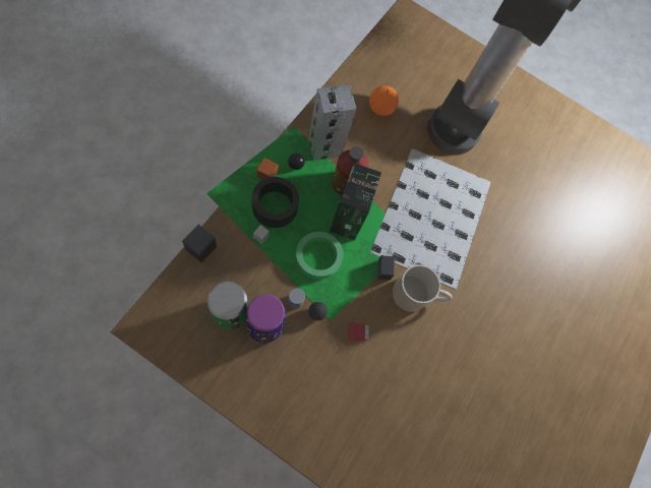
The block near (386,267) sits 111.7 centimetres from the camera.
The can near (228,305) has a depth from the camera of 97.6 centimetres.
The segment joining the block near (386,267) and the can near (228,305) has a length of 35.0 centimetres.
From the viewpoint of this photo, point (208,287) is 109.4 centimetres away.
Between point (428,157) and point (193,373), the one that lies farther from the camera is point (428,157).
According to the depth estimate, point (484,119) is 116.4 centimetres from the camera.
